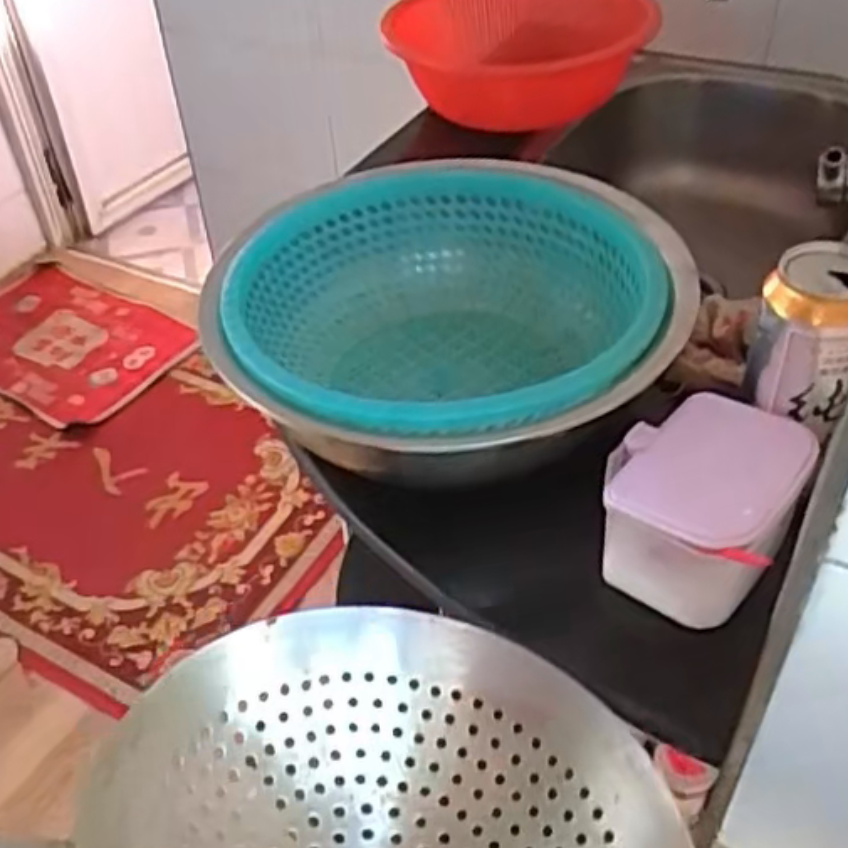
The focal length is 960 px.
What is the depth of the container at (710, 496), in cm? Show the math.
Edge pixels: (740, 401), (646, 608)
Real span ≈ 13.5 cm
Apparent span = √((740 − 646)² + (608 − 401)²) = 227 px
Depth = focal length × real span / apparent span = 960 × 13.5 / 227 = 57.1 cm
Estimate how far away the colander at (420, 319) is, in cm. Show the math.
Edge pixels: (214, 308), (677, 308)
Real span ≈ 34.0 cm
Apparent span = 677 − 214 = 463 px
Depth = focal length × real span / apparent span = 960 × 34.0 / 463 = 70.5 cm
